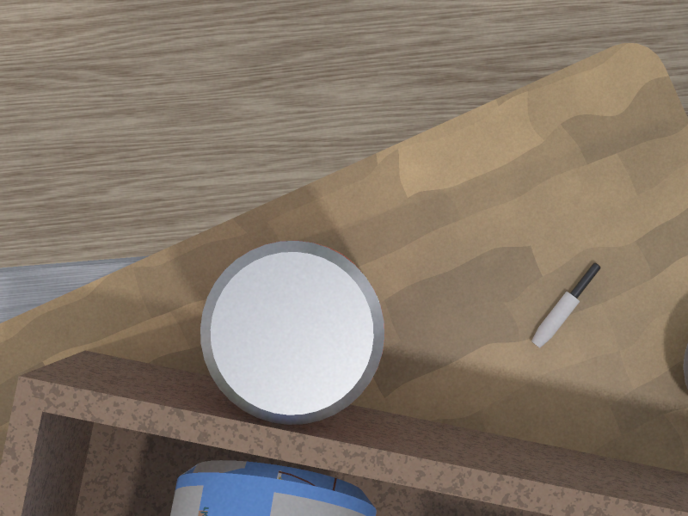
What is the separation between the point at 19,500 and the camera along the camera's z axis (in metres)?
0.468

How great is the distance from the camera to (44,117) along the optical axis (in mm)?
1262

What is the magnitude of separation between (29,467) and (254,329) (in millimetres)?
94

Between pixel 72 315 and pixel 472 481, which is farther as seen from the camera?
pixel 72 315

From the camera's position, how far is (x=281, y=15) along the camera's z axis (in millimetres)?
1261

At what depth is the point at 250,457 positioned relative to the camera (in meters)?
0.585

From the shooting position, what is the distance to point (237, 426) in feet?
1.535

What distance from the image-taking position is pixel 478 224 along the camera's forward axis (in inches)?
23.13

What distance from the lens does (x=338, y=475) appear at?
58.5 cm

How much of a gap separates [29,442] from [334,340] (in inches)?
4.51

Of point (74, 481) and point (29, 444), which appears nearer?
point (29, 444)

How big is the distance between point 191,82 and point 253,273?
82.3 cm

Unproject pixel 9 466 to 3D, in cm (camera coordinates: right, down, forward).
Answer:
(-11.9, 7.4, 46.8)

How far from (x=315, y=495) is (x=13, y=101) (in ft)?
2.890

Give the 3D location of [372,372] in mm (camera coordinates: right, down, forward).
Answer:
(10, 41, 469)

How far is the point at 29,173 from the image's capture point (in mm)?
1262
